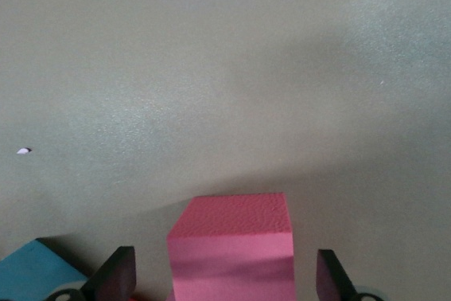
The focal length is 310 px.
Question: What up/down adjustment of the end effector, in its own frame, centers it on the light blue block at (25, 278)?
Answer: Move the gripper 21 mm down.

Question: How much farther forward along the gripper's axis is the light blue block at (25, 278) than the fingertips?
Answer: I'd say 25 mm.

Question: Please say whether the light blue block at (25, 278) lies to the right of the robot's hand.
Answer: No.

